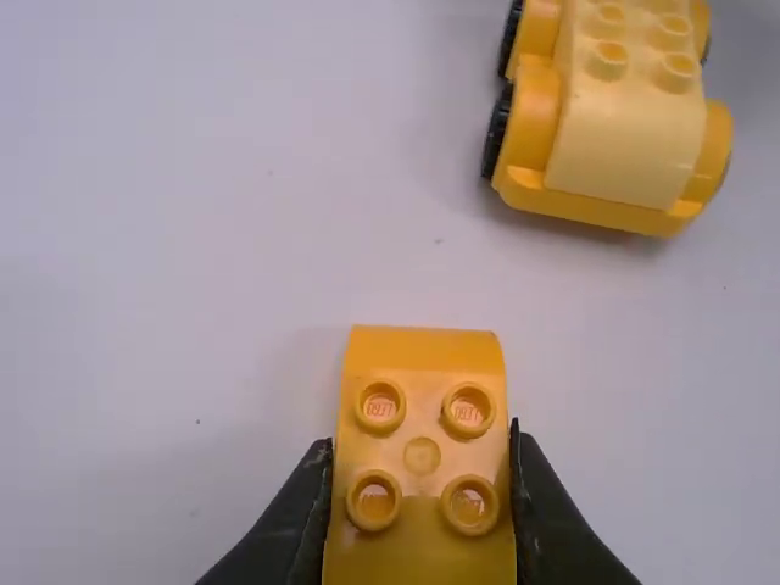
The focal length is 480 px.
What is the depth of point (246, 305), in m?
0.122
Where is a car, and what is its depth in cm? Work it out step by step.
Pixel: (619, 134)
Endpoints: (503, 90), (731, 127)
Apparent size = sqrt((731 - 503)^2 + (127 - 90)^2) = 231 px
Physical size ≈ 5.7 cm
Distance from the camera = focal length * physical size / apparent size = 480 * 5.7 / 231 = 11.8 cm
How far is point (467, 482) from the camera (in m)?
0.083
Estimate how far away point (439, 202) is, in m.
0.141
